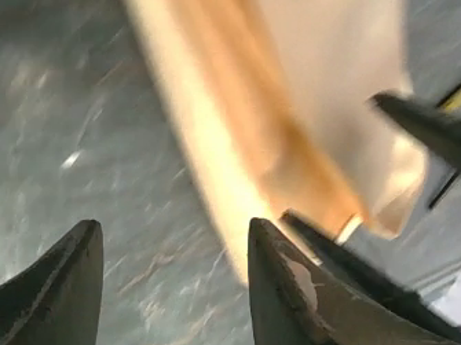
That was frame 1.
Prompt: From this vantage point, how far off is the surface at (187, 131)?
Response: approx. 19.0 cm

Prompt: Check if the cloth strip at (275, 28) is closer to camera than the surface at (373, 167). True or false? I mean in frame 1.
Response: true

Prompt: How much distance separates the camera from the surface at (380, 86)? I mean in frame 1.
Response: approx. 23.7 cm

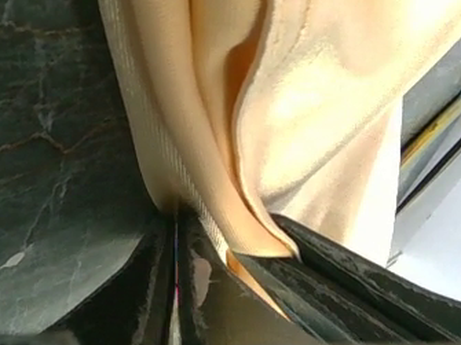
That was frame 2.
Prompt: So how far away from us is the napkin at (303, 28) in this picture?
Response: approx. 10.9 cm

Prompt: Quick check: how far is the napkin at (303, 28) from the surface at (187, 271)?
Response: approx. 4.8 cm

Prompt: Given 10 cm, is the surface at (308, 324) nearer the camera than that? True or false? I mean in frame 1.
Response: true

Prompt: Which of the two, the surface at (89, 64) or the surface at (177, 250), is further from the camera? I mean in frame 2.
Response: the surface at (177, 250)

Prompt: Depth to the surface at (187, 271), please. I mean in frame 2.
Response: approx. 10.4 cm

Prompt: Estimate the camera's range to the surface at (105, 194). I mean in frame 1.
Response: approx. 19.1 cm

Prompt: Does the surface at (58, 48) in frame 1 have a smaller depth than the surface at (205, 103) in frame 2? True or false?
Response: false

